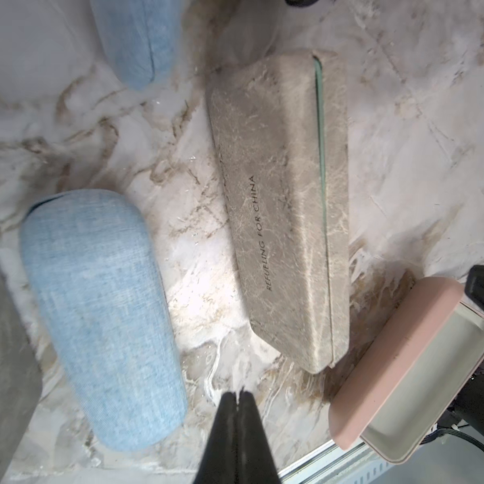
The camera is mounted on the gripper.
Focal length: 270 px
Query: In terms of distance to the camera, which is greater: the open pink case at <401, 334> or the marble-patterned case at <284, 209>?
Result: the open pink case
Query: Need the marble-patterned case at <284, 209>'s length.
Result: around 15.6 cm
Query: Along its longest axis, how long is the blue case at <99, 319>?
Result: around 15.4 cm
